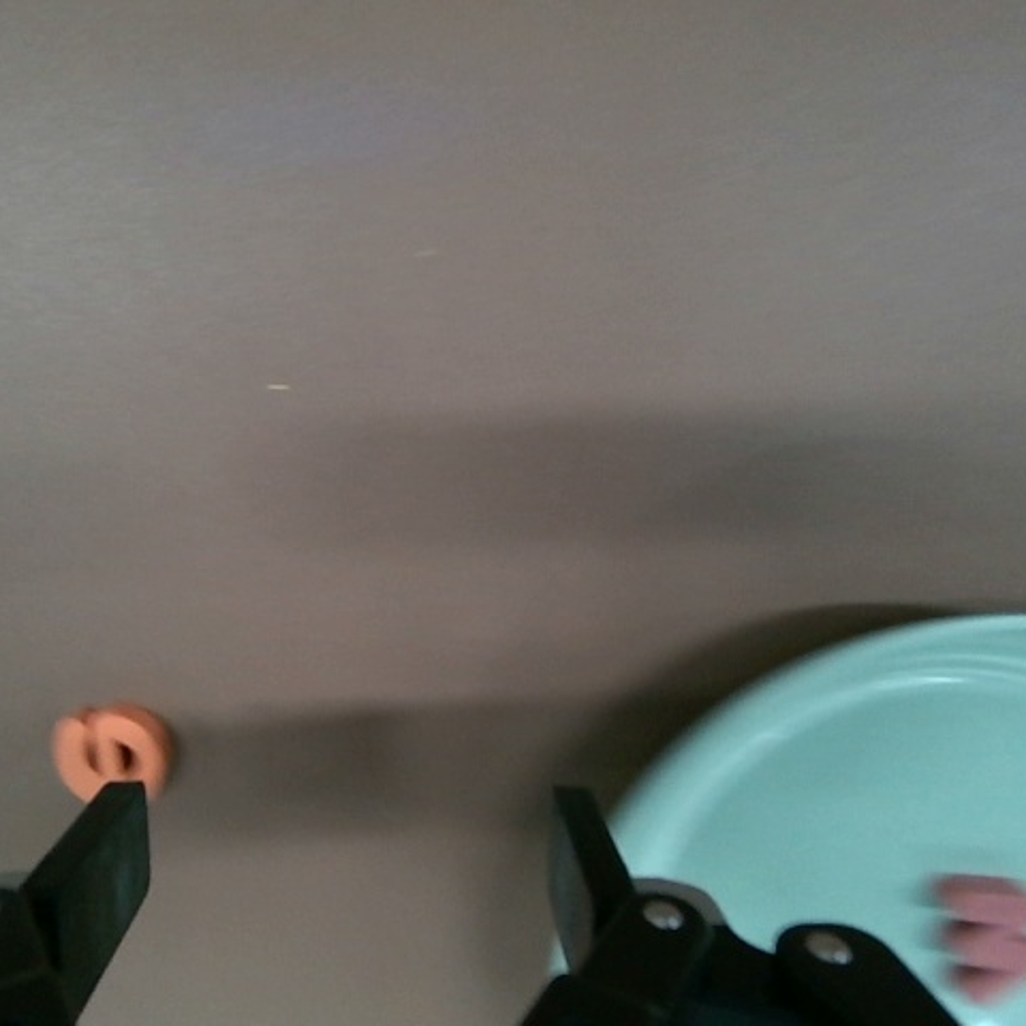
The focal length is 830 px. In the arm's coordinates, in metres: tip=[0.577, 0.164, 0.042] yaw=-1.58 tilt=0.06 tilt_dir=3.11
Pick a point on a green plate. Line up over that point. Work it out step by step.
Green plate: pixel (789, 770)
Spot straight below the gripper: (364, 720)
Offset right in the picture ≈ 0.105 m
Offset up in the picture ≈ -0.012 m
Picture right, in the arm's axes = (cos(yaw), sin(yaw)) = (cos(-1.58), sin(-1.58)) = (-0.009, -1.000)
Picture up, in the arm's axes = (-sin(yaw), cos(yaw)) = (1.000, -0.009)
Move = offset right · picture right + offset up · picture up = 0.105 · (-0.009, -1.000) + (-0.012) · (1.000, -0.009) = (-0.013, -0.105) m
New position = tip + move = (0.577, 0.164) + (-0.013, -0.105) = (0.564, 0.059) m
Length of the move = √((-0.013)² + (-0.105)²) = 0.106 m
Already lined up (within 0.02 m)? 0.106 ≥ 0.02, so no
